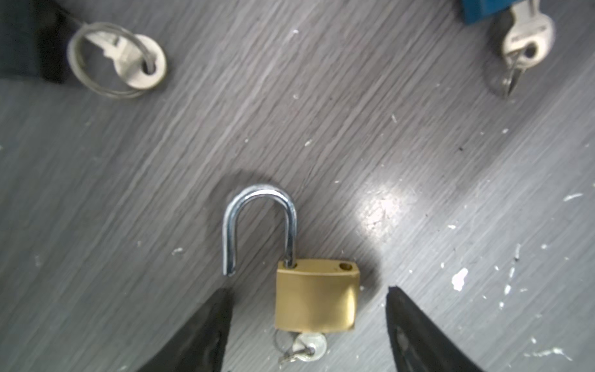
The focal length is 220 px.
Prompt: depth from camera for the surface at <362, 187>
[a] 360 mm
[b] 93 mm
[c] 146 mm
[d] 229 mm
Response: [b]

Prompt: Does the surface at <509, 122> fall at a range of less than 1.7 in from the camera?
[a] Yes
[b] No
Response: [b]

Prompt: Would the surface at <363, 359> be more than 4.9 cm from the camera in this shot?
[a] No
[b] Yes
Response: [b]

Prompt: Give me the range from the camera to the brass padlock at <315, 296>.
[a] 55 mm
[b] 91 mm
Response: [b]

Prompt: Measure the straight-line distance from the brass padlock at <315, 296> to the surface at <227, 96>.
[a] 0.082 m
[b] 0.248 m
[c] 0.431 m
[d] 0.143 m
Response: [a]

